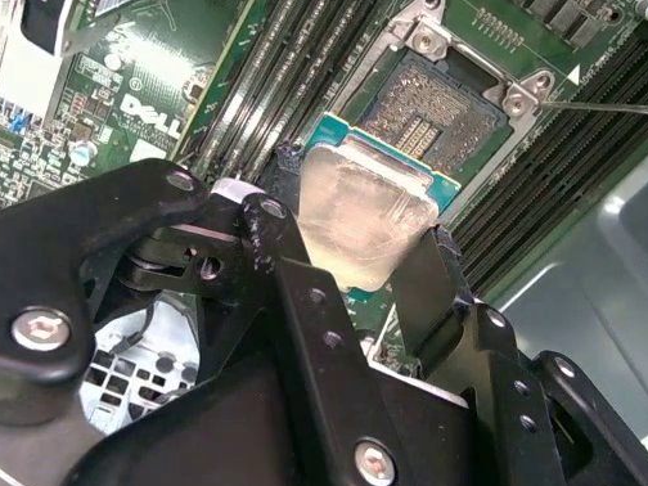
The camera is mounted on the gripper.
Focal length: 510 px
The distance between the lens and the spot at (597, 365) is 7.9 inches.
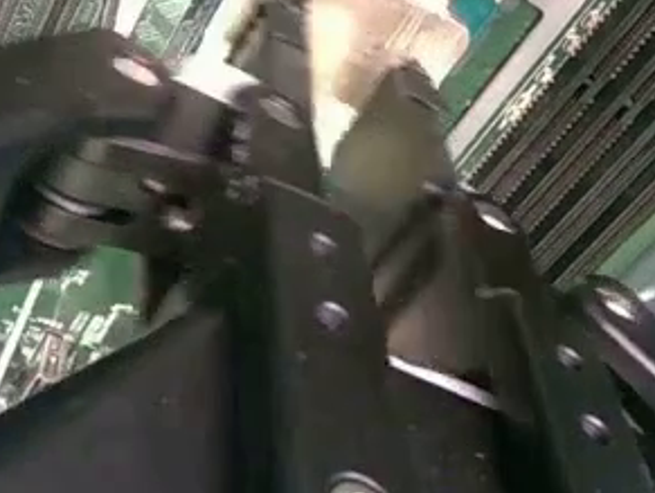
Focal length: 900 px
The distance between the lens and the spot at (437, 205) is 4.9 inches.
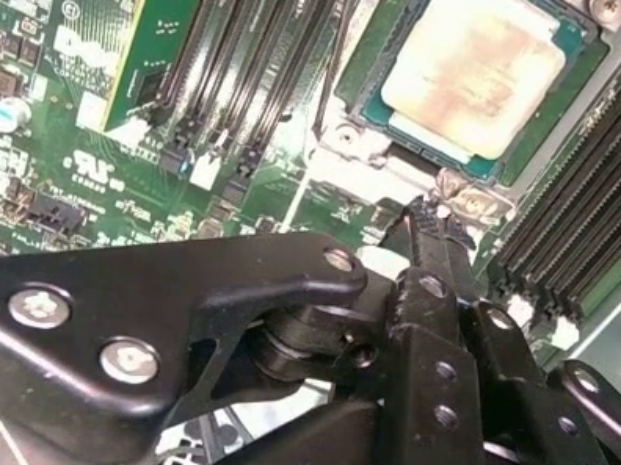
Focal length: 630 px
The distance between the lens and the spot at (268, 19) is 7.3 inches.
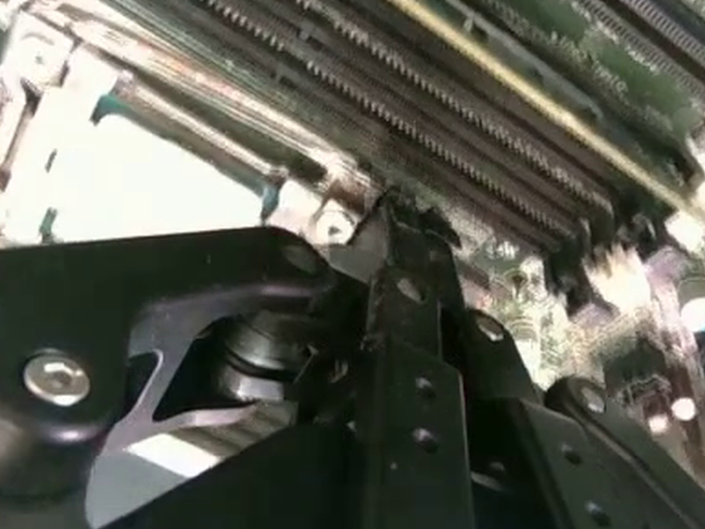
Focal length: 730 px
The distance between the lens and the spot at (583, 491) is 3.3 inches.
